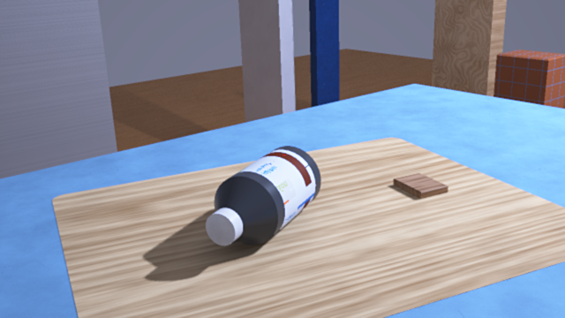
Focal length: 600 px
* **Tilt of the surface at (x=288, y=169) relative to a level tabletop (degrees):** 37
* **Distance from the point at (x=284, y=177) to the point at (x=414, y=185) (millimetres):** 179
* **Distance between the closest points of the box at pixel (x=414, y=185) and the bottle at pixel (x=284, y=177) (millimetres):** 110
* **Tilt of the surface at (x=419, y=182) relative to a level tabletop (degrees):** 0
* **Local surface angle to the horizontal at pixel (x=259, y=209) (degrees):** 71
